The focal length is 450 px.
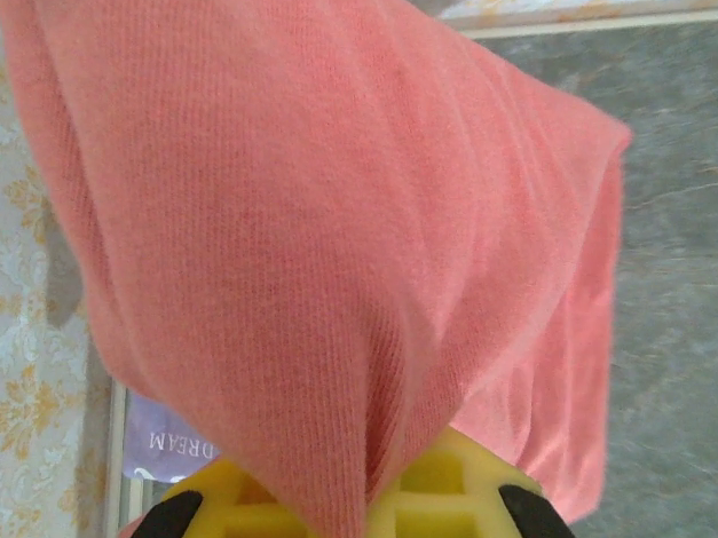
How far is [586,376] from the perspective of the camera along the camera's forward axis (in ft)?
0.762

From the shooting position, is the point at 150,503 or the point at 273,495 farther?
the point at 150,503

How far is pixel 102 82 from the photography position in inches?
2.39

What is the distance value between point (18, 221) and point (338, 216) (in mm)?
312

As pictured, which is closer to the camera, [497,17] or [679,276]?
[679,276]

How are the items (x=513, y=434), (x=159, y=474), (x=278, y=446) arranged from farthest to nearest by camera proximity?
(x=159, y=474) → (x=513, y=434) → (x=278, y=446)

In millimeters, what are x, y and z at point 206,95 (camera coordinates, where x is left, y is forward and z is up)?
(21, 60, 23)

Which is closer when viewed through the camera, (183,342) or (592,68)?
(183,342)

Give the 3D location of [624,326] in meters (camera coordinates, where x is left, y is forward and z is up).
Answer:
(-0.163, 0.275, -0.035)

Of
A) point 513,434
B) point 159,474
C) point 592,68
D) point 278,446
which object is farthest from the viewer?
point 592,68

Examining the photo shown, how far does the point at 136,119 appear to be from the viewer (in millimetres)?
60

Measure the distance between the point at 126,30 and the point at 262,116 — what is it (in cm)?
2.2

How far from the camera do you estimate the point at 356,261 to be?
62 millimetres

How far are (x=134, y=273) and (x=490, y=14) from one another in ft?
1.052

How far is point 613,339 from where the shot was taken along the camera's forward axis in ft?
0.902

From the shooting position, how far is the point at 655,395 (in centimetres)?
26.9

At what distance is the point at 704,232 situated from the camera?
0.273 m

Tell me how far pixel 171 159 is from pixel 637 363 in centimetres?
29.6

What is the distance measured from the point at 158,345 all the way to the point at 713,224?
32.4cm

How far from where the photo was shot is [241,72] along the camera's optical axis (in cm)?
6.2

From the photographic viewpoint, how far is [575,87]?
0.292 metres

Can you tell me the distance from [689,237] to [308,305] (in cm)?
30.1

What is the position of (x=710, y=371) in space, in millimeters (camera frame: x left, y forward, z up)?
(-208, 266, -61)
